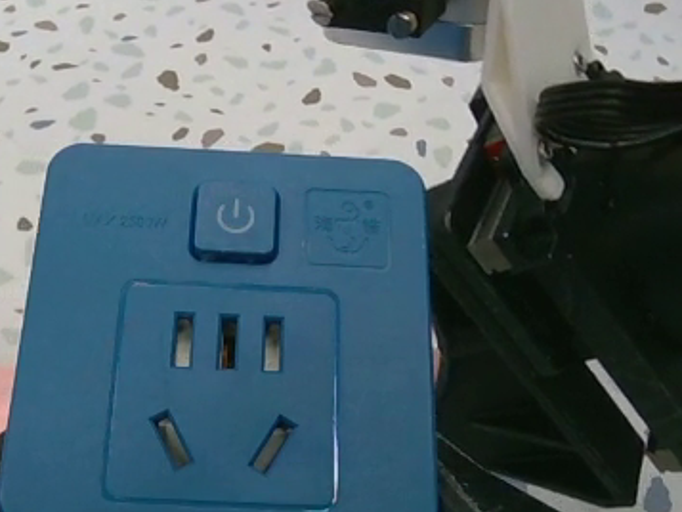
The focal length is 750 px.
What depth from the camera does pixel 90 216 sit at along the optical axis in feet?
0.34

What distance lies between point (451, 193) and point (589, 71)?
0.169ft

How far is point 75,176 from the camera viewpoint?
0.352 feet

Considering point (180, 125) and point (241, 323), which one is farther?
point (180, 125)

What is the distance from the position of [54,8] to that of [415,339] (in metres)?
0.56

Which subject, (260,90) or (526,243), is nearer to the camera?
(526,243)

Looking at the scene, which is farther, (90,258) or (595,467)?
(595,467)

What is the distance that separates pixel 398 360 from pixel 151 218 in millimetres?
40

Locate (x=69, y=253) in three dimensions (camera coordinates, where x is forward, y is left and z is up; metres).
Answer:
(0.102, 0.038, 0.000)

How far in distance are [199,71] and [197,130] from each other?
6.5cm

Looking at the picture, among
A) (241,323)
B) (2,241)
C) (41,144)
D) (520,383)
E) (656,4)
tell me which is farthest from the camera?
(656,4)

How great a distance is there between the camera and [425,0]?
0.511 feet

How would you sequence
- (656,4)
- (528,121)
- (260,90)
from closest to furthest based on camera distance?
(528,121)
(260,90)
(656,4)

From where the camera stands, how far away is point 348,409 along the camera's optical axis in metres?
0.10

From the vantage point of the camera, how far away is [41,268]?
101mm

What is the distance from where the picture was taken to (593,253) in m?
0.17

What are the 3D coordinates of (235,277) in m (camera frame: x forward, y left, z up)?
(0.104, 0.015, -0.003)

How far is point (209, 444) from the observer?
0.10 meters

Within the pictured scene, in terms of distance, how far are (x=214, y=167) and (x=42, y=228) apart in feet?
0.09

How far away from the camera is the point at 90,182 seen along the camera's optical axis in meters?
0.11

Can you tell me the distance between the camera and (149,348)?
0.323ft

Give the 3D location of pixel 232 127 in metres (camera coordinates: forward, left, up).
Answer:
(0.480, 0.071, 0.082)
